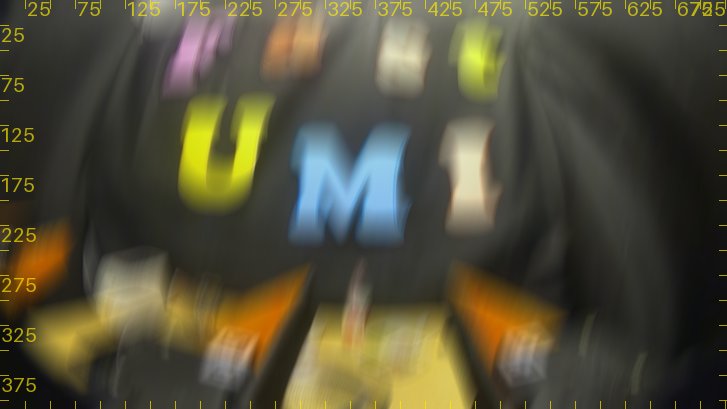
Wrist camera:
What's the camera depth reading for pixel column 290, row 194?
around 81.3 cm

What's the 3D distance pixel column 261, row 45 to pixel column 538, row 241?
around 127.7 cm

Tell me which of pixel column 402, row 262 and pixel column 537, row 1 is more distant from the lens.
pixel column 537, row 1

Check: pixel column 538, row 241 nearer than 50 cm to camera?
no

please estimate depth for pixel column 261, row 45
around 84.4 cm

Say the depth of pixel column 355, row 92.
around 84.4 cm

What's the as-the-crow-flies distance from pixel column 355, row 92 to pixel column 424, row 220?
around 51.7 cm

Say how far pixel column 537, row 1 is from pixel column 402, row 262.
around 266.0 cm

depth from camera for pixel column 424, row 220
around 82.4 cm

